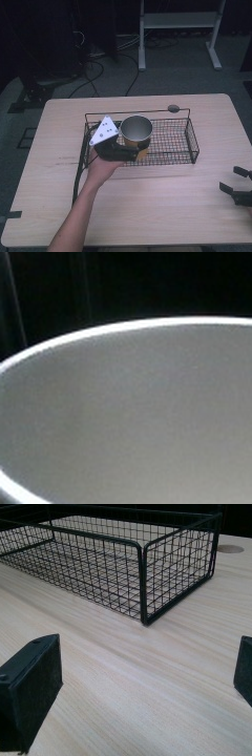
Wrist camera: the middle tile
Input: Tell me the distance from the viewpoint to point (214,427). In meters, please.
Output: Close to 0.093 meters.
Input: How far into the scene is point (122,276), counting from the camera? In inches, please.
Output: It's about 65.0 inches away.
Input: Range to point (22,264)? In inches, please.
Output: 59.2 inches from the camera.
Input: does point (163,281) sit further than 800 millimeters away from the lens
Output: yes
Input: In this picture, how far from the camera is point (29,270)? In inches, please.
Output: It's roughly 60.2 inches from the lens.
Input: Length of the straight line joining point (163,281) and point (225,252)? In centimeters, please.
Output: 27.3 centimeters
